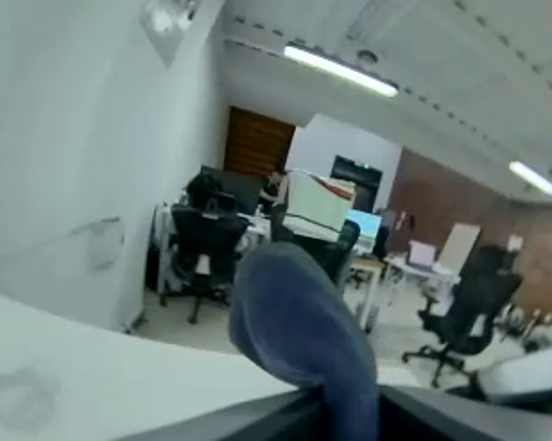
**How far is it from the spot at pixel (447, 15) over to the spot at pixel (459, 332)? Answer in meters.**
2.353 m

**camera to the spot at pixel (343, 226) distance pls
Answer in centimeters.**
144.0 cm

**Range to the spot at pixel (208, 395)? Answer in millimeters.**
334 mm

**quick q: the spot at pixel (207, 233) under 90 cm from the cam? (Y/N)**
N

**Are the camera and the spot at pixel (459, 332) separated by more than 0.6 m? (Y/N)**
Y

